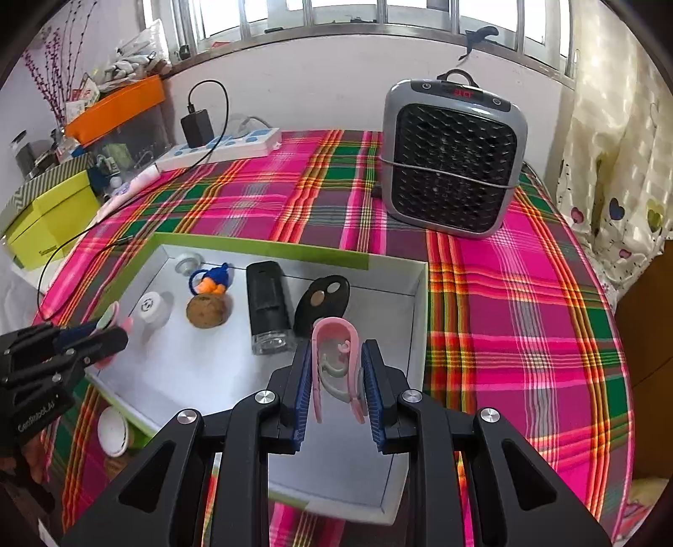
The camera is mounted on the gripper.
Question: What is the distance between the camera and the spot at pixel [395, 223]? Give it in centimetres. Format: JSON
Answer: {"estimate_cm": 23.2}

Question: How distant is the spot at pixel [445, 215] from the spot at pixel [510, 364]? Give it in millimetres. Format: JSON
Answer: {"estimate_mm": 128}

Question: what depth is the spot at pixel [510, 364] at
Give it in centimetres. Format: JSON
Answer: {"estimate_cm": 14.1}

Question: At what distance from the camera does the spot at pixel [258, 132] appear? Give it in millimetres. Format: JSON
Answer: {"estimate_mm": 381}

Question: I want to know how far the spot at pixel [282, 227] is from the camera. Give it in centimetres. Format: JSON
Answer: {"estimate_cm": 24.0}

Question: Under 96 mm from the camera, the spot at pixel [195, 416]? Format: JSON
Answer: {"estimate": true}

